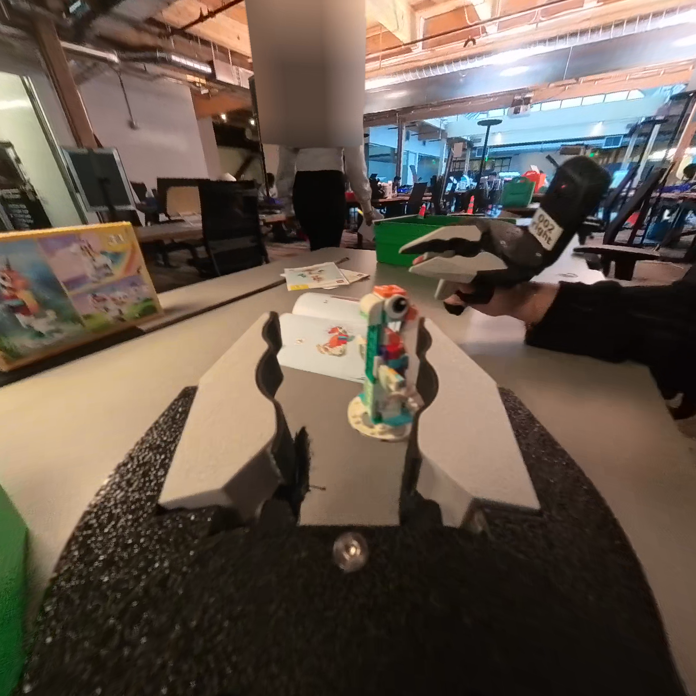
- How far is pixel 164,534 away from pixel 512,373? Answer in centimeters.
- 33.4 cm
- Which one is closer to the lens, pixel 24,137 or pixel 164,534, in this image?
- pixel 164,534
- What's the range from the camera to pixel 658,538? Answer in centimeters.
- 16.6 cm
